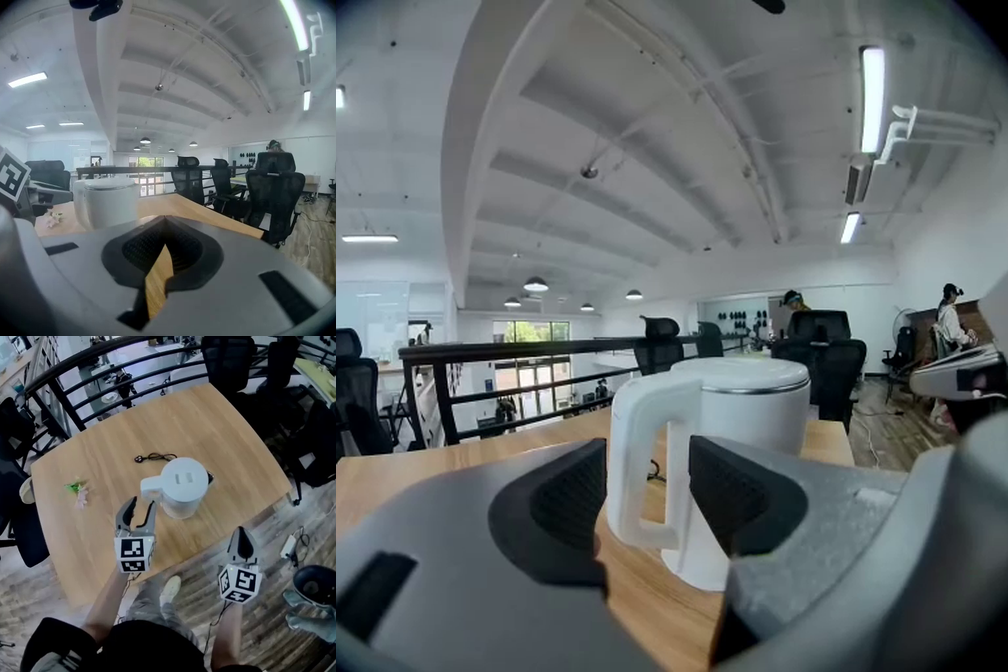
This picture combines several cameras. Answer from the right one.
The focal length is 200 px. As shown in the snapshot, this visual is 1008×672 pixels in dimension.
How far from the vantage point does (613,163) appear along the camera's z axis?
7.668ft

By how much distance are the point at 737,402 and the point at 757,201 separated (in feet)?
13.167

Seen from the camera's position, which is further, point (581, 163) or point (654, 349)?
point (581, 163)

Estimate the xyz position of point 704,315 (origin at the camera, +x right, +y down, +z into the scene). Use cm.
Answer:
(107.7, -67.9, 661.3)

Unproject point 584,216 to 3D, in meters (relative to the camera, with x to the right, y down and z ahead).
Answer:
(-1.829, -2.614, 3.647)

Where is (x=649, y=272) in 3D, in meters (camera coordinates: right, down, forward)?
(-0.784, -2.243, 6.750)

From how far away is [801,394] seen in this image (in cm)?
14.0

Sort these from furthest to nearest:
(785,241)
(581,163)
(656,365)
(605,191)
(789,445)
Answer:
(785,241)
(605,191)
(581,163)
(656,365)
(789,445)

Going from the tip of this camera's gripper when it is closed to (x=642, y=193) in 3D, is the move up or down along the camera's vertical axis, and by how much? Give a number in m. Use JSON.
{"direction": "up", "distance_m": 2.730}

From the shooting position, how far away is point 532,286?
3.490 metres

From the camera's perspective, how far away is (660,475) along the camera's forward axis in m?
0.386

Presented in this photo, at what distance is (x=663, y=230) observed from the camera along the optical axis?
15.378ft

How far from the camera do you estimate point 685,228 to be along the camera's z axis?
468.5 centimetres

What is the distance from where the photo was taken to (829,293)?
402.7cm

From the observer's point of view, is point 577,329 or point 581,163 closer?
point 581,163

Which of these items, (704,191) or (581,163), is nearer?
(581,163)

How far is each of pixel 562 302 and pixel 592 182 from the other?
13.870ft

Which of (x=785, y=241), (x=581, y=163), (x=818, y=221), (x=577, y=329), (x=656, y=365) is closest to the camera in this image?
(x=656, y=365)

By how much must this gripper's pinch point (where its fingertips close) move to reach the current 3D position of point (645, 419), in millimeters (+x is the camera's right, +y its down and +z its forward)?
(-13, -1, 9)

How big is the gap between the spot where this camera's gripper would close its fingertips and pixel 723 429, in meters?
0.050

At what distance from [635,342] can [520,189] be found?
12.334ft

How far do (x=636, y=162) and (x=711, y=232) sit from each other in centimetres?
296.9

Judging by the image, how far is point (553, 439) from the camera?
488mm

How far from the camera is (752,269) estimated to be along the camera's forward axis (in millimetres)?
5136

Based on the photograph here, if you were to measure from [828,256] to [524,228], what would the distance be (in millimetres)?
7005

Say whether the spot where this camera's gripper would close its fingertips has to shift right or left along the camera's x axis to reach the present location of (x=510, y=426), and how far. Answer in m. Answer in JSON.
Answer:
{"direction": "left", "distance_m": 0.812}

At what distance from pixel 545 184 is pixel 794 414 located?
3.980 metres
